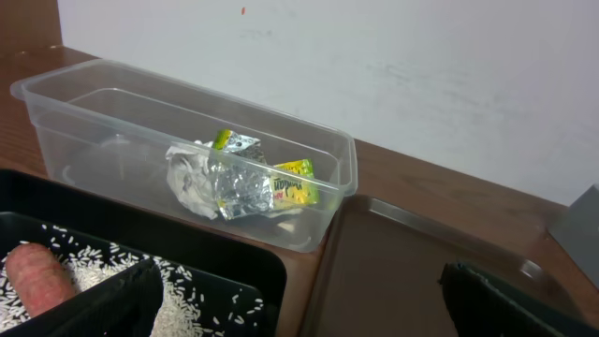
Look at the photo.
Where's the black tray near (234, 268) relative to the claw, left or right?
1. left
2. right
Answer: 1
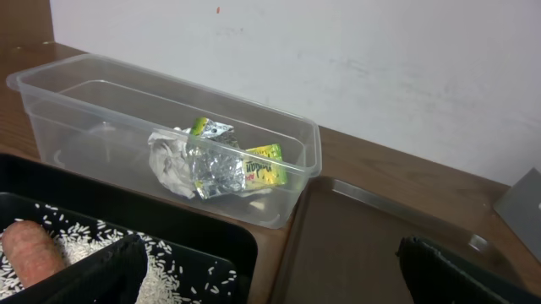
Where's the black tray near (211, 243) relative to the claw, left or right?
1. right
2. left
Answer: 2
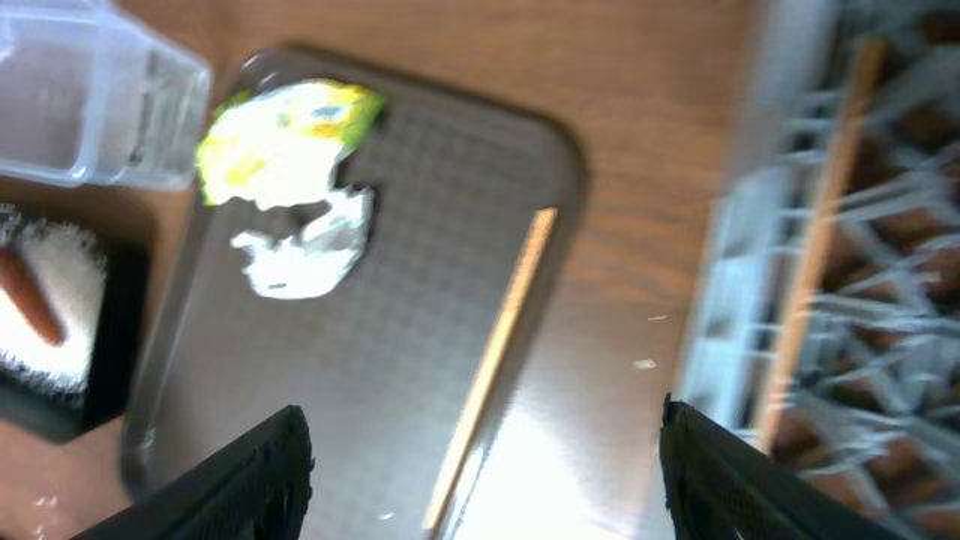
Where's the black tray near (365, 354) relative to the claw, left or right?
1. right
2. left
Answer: 2
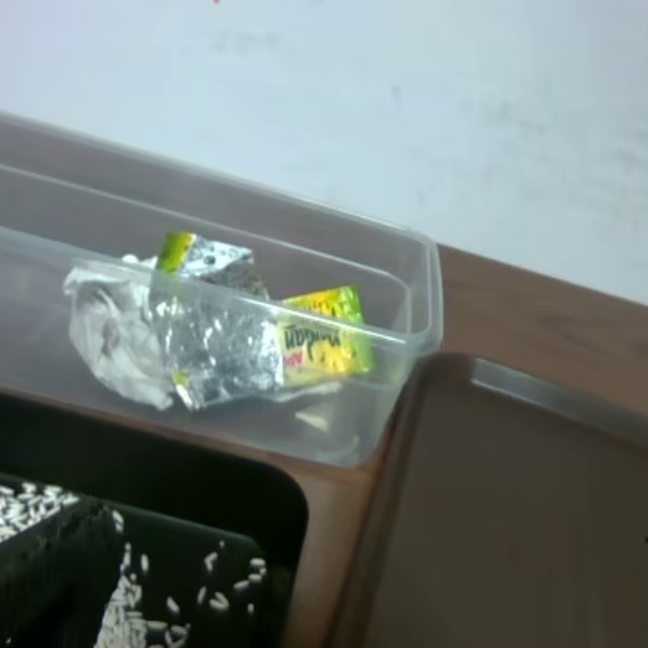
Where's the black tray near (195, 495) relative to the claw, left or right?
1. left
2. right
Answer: 1
